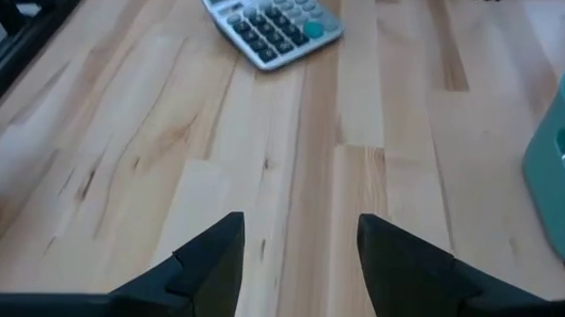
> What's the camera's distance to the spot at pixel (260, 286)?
roughly 24.2 centimeters
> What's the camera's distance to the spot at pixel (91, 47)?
roughly 42.2 centimeters
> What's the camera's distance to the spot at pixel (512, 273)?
roughly 24.4 centimeters
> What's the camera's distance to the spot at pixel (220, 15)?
roughly 40.6 centimeters
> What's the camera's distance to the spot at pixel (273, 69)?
roughly 38.4 centimeters
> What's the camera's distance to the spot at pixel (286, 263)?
roughly 25.2 centimeters
